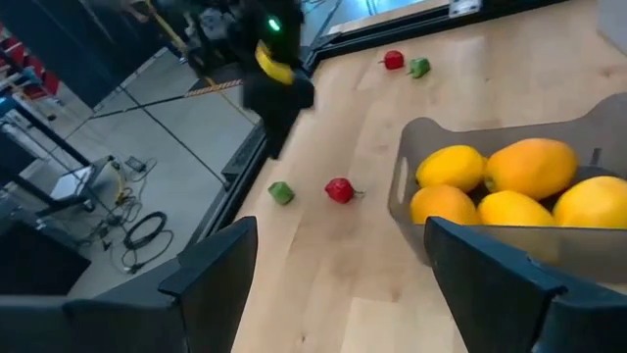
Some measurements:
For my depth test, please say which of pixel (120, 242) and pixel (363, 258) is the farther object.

pixel (120, 242)

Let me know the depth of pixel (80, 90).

4.45 m

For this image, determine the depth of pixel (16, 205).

2.01 m

